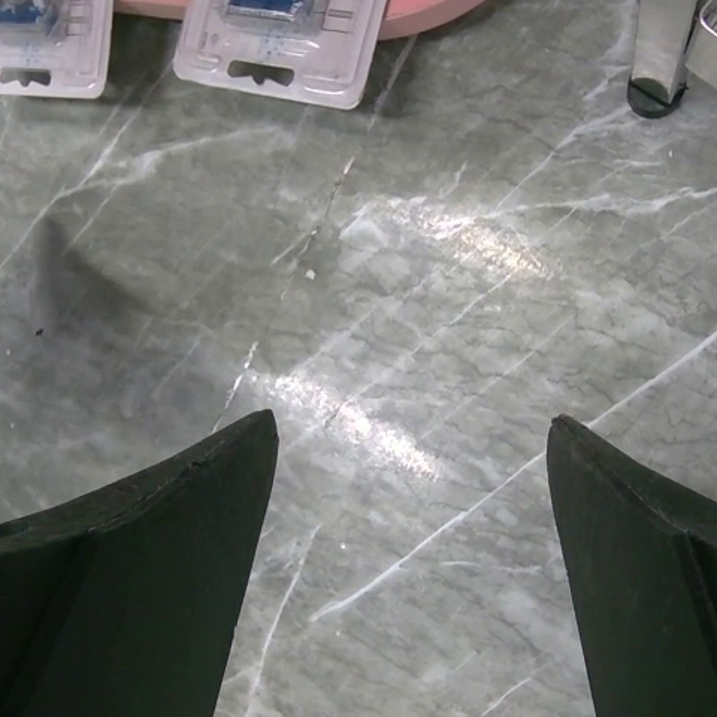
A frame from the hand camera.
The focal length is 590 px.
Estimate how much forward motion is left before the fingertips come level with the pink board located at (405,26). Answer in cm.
Estimated 19.8 cm.
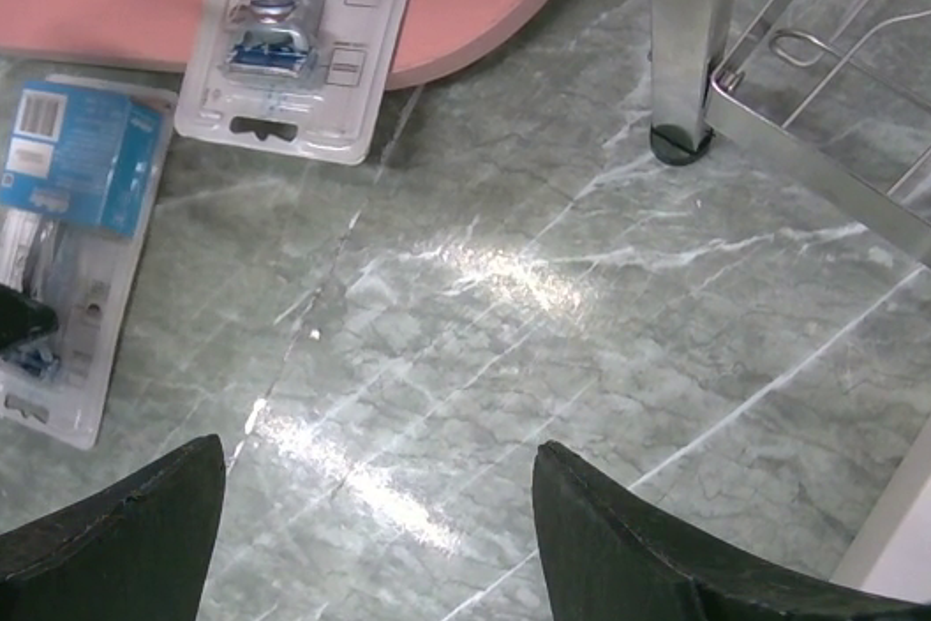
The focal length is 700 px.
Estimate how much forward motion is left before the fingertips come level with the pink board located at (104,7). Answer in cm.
Estimated 28.5 cm.
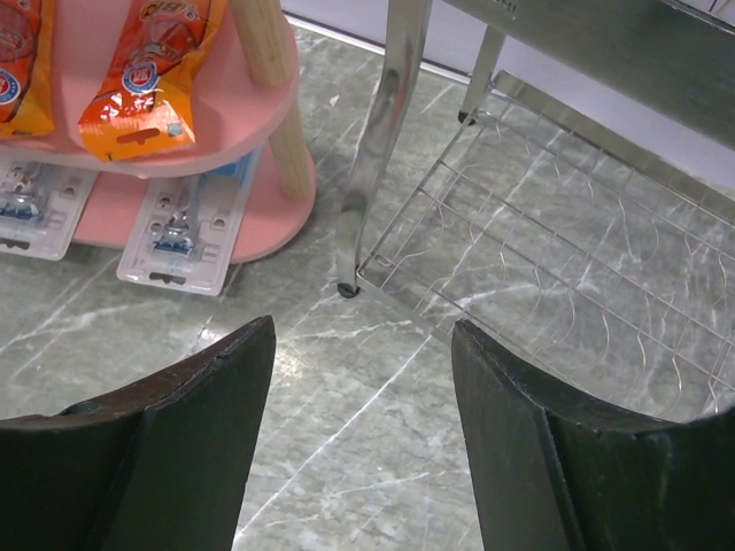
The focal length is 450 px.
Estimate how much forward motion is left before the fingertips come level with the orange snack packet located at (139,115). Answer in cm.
Estimated 16.7 cm.
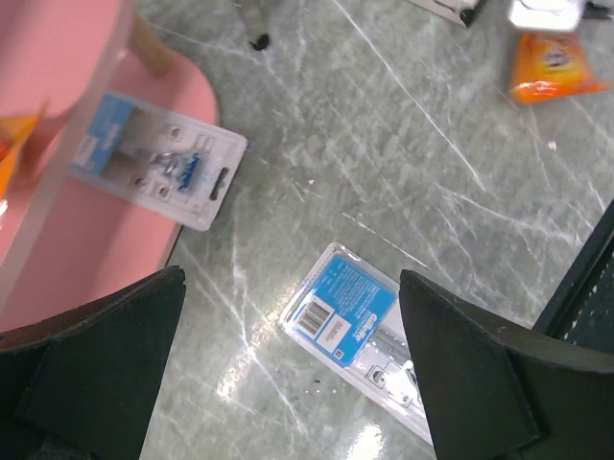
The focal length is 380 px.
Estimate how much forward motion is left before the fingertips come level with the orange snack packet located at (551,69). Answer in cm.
Estimated 26.8 cm.
